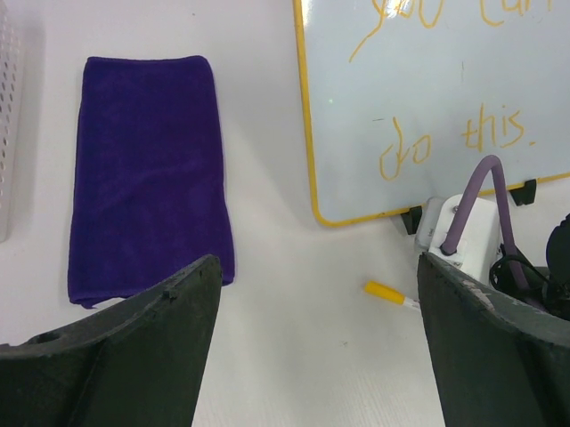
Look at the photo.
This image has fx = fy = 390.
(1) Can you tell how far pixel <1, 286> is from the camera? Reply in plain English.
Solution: Looking through the camera, pixel <1, 286> is about 37.3 centimetres away.
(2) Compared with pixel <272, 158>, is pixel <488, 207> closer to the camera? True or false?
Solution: True
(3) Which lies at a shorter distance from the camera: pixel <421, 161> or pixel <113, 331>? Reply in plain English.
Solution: Of pixel <421, 161> and pixel <113, 331>, the shallower in depth is pixel <113, 331>.
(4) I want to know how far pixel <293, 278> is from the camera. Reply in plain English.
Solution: From the lens, pixel <293, 278> is about 39.0 centimetres away.
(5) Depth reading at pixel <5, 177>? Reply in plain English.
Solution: The distance from the camera to pixel <5, 177> is 40.6 centimetres.
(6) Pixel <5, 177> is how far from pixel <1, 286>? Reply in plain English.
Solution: A string stretched from pixel <1, 286> to pixel <5, 177> would measure 10.9 centimetres.
